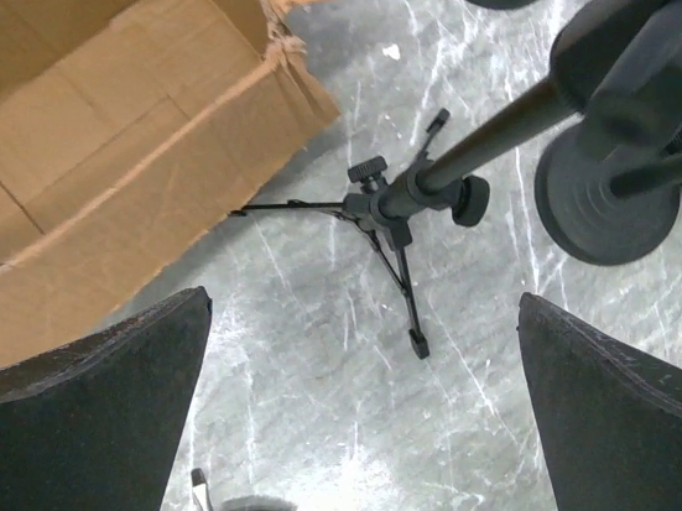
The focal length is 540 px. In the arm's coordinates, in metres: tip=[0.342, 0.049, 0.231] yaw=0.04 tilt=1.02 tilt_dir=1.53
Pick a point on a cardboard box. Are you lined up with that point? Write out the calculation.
Cardboard box: pixel (47, 152)
Spot straight below the gripper: (338, 307)
Offset right in the picture ~ -0.190 m
Offset up in the picture ~ 0.098 m
Picture right, in the arm's axes = (cos(yaw), sin(yaw)) = (cos(0.04), sin(0.04)) = (0.999, 0.040)
Picture up, in the arm's axes = (-sin(yaw), cos(yaw)) = (-0.040, 0.999)
Move = offset right * picture right + offset up * picture up = -0.190 * (0.999, 0.040) + 0.098 * (-0.040, 0.999) = (-0.194, 0.090) m
Goal = tip + move = (0.342, 0.049) + (-0.194, 0.090) = (0.148, 0.139) m
Length of the move = sqrt((-0.194)**2 + 0.090**2) = 0.214 m
Lined up (within 0.02 m)? 0.214 >= 0.02, so no
